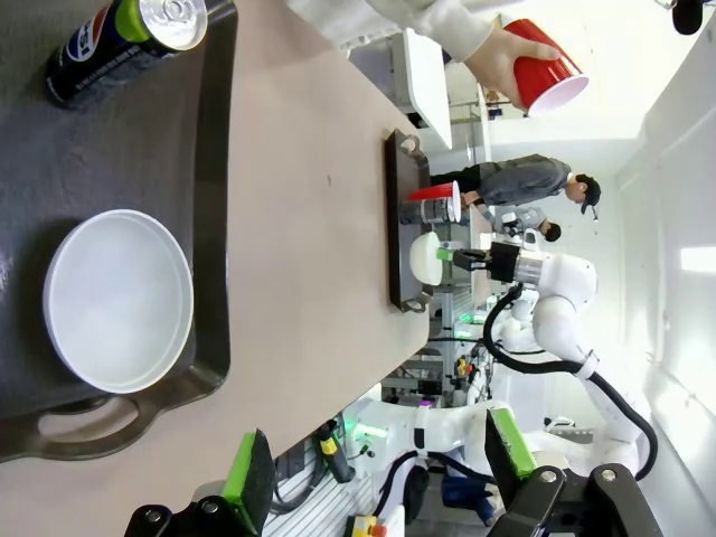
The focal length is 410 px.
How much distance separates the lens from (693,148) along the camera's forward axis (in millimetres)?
2283

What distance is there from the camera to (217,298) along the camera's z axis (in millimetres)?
342

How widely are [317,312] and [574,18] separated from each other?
4.319 m

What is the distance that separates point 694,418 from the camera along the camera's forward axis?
6.681 ft

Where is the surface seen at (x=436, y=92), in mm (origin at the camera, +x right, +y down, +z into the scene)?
(293, -675, 1379)

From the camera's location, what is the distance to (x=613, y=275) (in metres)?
4.092

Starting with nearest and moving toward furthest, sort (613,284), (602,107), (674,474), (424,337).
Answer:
1. (424,337)
2. (674,474)
3. (602,107)
4. (613,284)

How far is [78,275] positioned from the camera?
0.762 feet

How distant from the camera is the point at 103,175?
249mm

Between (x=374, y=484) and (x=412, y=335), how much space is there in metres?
0.495

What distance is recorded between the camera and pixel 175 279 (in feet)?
0.878

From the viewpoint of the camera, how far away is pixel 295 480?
73.5 centimetres

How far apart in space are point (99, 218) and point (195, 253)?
143 mm

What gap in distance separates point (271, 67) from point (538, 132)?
4.289 metres

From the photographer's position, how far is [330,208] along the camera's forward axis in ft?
1.942

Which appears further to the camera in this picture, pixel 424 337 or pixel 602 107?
pixel 602 107

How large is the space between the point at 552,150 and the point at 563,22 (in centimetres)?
149.2

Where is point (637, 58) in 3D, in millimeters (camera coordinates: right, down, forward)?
(2713, -2097, 2858)

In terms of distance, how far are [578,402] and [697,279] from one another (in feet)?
6.089

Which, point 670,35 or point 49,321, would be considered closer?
point 49,321

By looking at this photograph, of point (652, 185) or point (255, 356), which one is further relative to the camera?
point (652, 185)

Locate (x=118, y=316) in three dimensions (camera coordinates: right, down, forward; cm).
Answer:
(-17.2, 3.0, 25.6)

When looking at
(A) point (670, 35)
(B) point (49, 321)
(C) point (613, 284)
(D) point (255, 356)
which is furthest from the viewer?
(C) point (613, 284)
